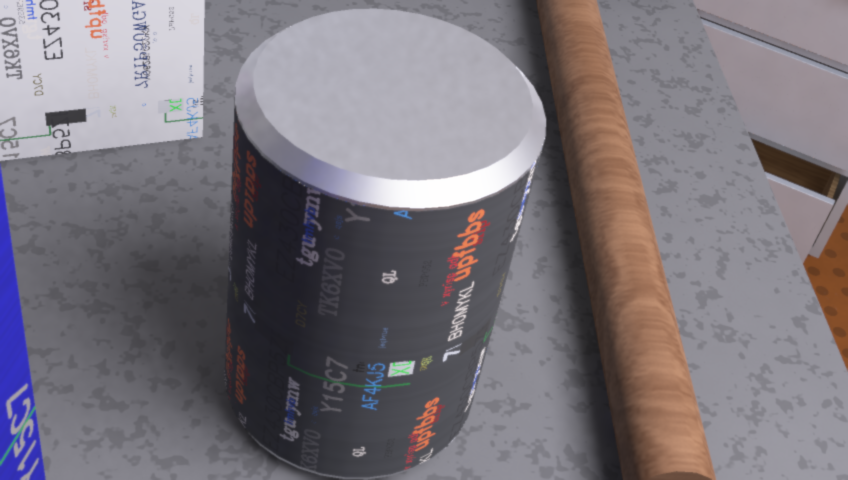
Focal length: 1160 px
please estimate depth for the can at (371, 234)
(Unit: inches) Return JSON.
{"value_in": 10.0}

Is the separation between the surface at (683, 53) and the camera under 30 inches? Return JSON.
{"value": true}

How much distance lies between the can at (371, 234) and the surface at (425, 311), point to point? (Unit: inches) Return JSON.
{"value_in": 1.2}

Is the surface at (113, 25) at less than 30 inches from the camera? Return JSON.
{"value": true}

